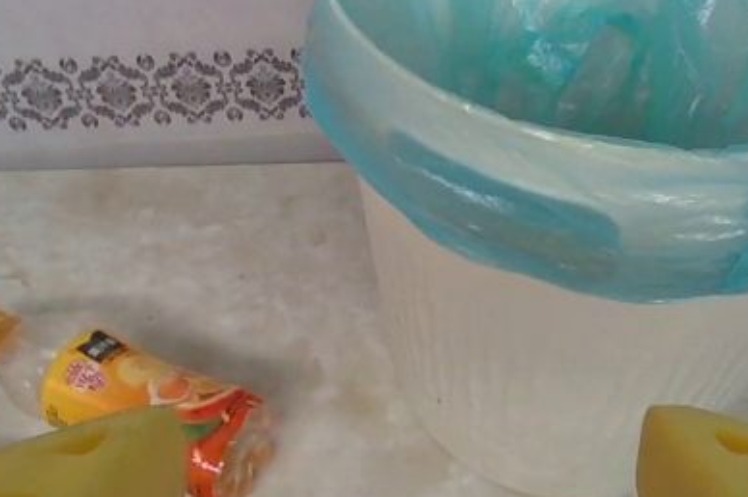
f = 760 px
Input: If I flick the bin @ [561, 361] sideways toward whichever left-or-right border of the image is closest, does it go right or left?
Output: right
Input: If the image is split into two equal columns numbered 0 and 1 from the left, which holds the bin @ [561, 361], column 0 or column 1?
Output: column 1
